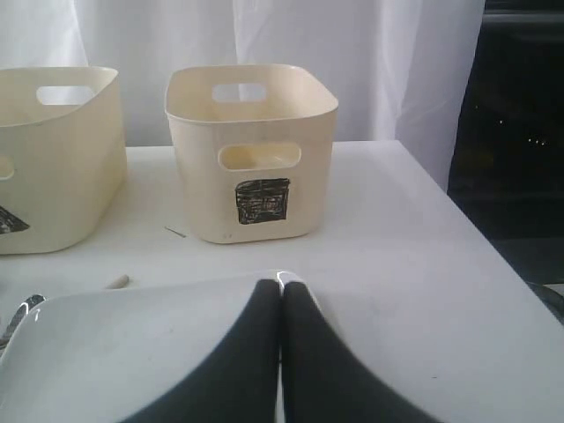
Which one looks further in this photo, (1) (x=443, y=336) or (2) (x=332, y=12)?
(2) (x=332, y=12)

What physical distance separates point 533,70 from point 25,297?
1.26m

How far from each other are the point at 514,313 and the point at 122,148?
1.601ft

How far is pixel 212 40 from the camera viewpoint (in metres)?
0.69

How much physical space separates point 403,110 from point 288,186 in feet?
1.31

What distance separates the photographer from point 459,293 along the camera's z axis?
0.40 meters

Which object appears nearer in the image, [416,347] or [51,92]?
[416,347]

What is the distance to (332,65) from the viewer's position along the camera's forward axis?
728 millimetres

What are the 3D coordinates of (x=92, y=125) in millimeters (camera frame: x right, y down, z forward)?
(-198, -70, 460)

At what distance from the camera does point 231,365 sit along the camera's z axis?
7.5 centimetres

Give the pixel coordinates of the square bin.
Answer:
[251,151]

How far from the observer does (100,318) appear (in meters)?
0.36

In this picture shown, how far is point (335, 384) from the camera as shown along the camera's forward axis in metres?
0.07

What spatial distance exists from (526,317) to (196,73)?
0.47 meters

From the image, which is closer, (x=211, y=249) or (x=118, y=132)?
(x=211, y=249)

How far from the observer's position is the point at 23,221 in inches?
17.10

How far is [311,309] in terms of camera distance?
0.319 ft

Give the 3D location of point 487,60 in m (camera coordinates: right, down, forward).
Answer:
(0.542, -0.346, 1.148)
